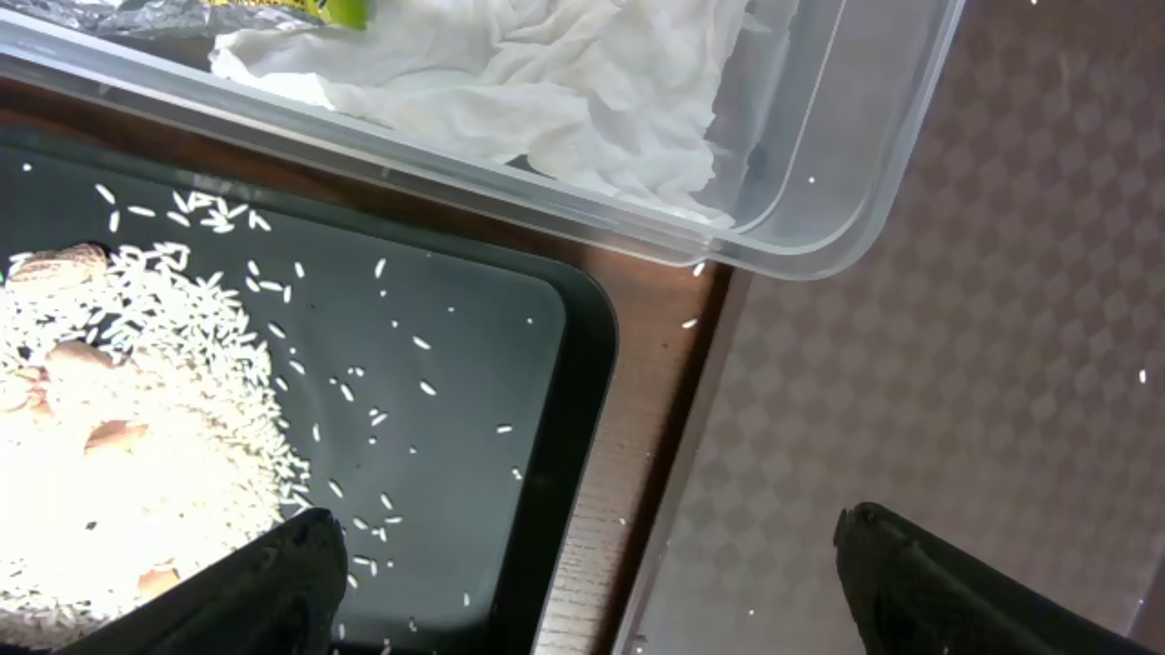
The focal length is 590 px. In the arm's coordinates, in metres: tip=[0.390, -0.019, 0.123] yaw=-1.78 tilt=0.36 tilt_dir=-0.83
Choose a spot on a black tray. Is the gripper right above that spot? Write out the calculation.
Black tray: at (512, 315)
Where the gripper would land: (510, 362)
Error right in the picture ~ 0.000 m
Error up in the picture ~ 0.017 m
Picture right, in the arm's axes = (cos(yaw), sin(yaw)) = (cos(-1.78), sin(-1.78)) = (-0.208, -0.978)
Picture up, in the arm's axes = (-sin(yaw), cos(yaw)) = (0.978, -0.208)
Move = error right * picture right + error up * picture up = 0.000 * (-0.208, -0.978) + 0.017 * (0.978, -0.208) = (0.017, -0.004) m
Goal = tip + move = (0.390, -0.019) + (0.017, -0.004) = (0.407, -0.023) m
Distance to move = sqrt(0.017**2 + (-0.004)**2) = 0.017 m
Lined up (within 0.02 m)? 0.017 < 0.02, so yes
